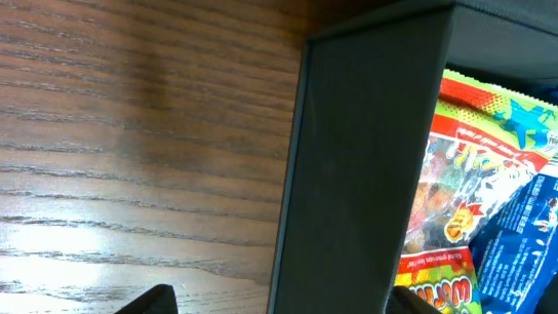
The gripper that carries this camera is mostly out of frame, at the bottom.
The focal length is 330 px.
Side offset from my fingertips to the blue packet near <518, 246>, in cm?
Right 14.4 cm
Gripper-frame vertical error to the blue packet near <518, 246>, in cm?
Down 4.8 cm
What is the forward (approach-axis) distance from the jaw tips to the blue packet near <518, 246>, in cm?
9.1 cm
